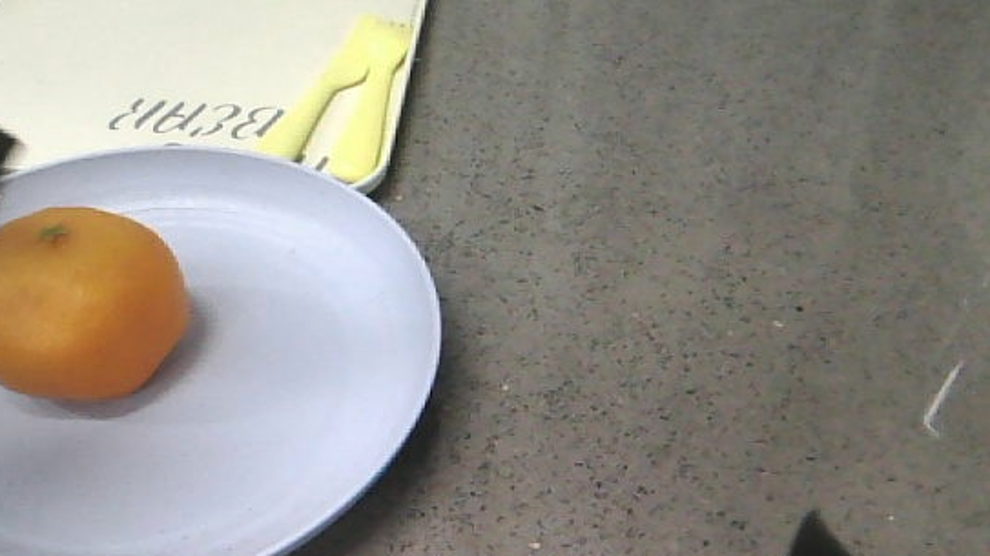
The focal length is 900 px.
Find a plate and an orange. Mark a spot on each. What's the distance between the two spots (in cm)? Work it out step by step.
Plate: pixel (30, 504), depth ≈ 31.3 cm
Orange: pixel (72, 303), depth ≈ 29.7 cm
Gap across the image ≈ 7.1 cm
Depth gap = 31.3 - 29.7 = 1.6 cm
Distance = √(gap across the image² + depth gap²) = √(7.1² + 1.6²) = 7.3 cm
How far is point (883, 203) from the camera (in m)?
0.438
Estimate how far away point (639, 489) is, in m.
0.323
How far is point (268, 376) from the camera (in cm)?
35.5
